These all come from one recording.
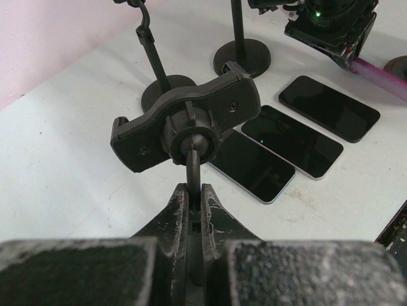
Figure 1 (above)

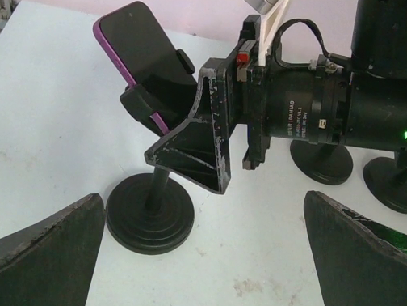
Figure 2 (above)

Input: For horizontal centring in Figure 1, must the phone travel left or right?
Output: left
